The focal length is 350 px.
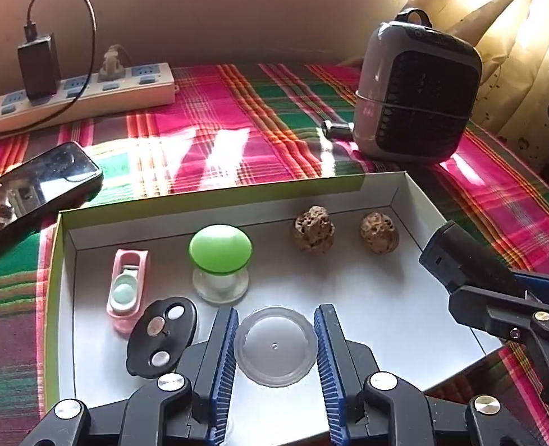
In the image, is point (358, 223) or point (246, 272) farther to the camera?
point (358, 223)

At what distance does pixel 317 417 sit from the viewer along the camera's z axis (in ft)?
0.492

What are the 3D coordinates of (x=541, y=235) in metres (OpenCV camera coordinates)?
(0.279, 0.012, 0.282)

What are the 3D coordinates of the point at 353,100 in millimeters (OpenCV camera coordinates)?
(104, -160, 426)

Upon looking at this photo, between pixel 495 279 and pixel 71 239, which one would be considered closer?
pixel 495 279

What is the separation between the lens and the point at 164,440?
0.197 feet

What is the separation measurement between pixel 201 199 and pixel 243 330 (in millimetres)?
116

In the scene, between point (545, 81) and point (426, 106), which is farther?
point (545, 81)

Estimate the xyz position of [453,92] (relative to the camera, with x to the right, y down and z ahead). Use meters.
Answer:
(0.159, -0.117, 0.263)

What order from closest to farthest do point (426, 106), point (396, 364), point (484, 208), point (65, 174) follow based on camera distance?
point (396, 364) → point (65, 174) → point (426, 106) → point (484, 208)

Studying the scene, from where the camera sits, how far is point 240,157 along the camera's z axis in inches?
11.50

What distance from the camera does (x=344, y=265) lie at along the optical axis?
221 millimetres

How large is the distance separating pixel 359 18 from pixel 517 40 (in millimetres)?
378

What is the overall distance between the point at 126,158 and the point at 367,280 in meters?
0.216

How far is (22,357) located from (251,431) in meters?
0.132

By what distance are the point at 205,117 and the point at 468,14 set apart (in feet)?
1.535

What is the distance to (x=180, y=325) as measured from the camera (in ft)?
0.507

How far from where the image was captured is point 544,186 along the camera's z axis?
0.360 meters

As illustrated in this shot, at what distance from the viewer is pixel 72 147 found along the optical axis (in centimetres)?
26.1

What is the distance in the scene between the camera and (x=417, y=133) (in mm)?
291

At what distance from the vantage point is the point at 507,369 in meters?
0.176

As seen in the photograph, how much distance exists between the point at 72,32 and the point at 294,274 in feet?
1.514

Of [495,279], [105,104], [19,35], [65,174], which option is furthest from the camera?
[19,35]
